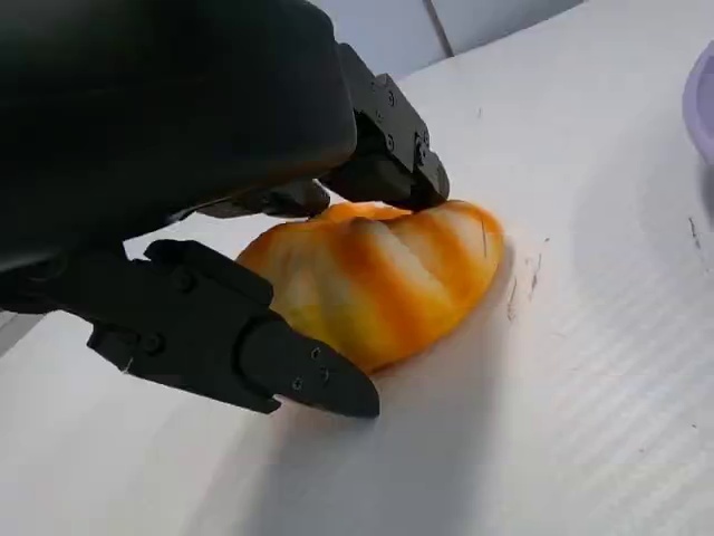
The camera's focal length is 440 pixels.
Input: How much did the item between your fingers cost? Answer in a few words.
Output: I can't tell from the photo.
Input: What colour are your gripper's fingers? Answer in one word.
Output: Black
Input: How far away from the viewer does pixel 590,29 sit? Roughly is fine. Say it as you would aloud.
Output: twenty-six centimetres
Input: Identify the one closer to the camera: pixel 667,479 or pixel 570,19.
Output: pixel 667,479
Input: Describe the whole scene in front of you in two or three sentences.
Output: My black gripper fingers are around a shiny orange and cream object that looks like a bread roll, resting on a white surface with a few dark scuff marks. Part of a pale purple object shows at the right edge. Light-coloured panels with a dark seam are visible at the top.
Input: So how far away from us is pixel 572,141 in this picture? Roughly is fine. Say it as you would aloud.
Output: eighteen centimetres
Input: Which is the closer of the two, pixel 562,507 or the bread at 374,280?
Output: pixel 562,507
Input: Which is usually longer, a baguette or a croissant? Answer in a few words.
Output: A baguette is longer.
